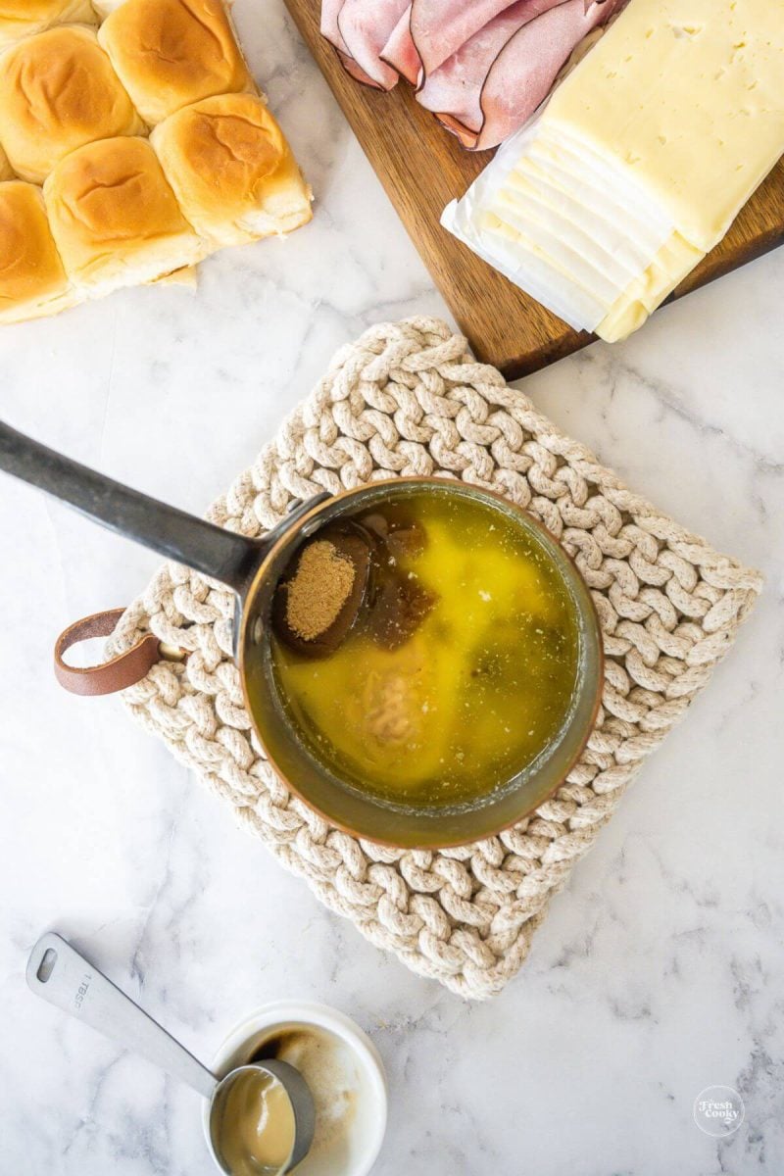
How far does the copper rim of pan near column 359, row 494 lie from the point of view of this shot? Round it. Answer in a sentence. Answer: In camera coordinates, the copper rim of pan near column 359, row 494 has a depth of 18 inches.
Depth estimate for the spot at pixel column 341, row 224, please. Round it. Answer in a sentence. Answer: From where the picture was taken, the spot at pixel column 341, row 224 is about 23 inches away.
What distance is the braided rope trivet near column 611, row 549 from the camera at? Round it. Answer in a sentence. Answer: The braided rope trivet near column 611, row 549 appears at a camera distance of 21 inches.
Looking at this photo, what's the depth of the leather hanging loop near column 108, row 669? Round it. Answer in a sentence. Answer: The range from the camera to the leather hanging loop near column 108, row 669 is 20 inches.
Camera distance of the spot at pixel column 703, row 148? Round it. Answer in a sentence. Answer: The distance from the camera to the spot at pixel column 703, row 148 is 20 inches.
What distance is the golden brown slider bun near column 231, row 170 from the camera at? Round it. Answer in a sentence. Answer: Relative to the camera, the golden brown slider bun near column 231, row 170 sits at a depth of 22 inches.
